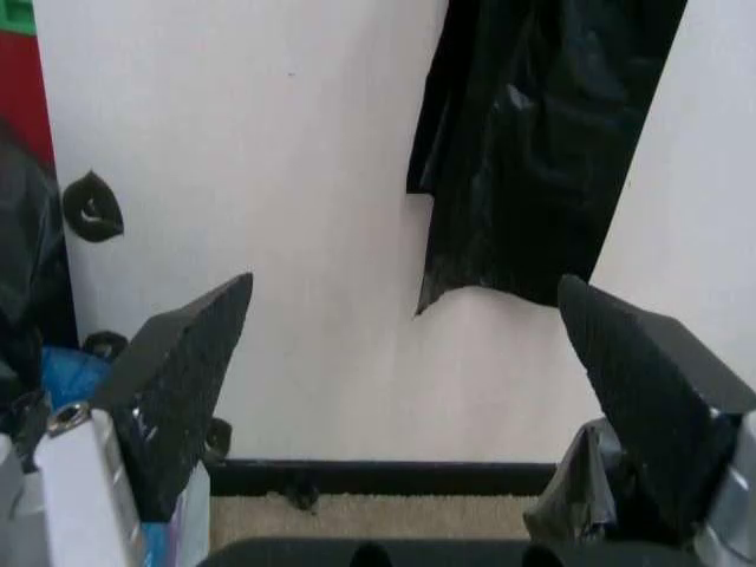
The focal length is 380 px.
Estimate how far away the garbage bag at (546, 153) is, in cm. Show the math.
Real span ≈ 27.4 cm
Edges: (420, 116), (624, 177)
Apparent span = √((624 − 420)² + (177 − 116)²) = 213 px
Depth = focal length × real span ÷ apparent span = 380 × 27.4 ÷ 213 = 48.9 cm
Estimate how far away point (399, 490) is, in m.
0.67
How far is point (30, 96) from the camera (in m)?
0.45
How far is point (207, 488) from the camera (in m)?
0.52
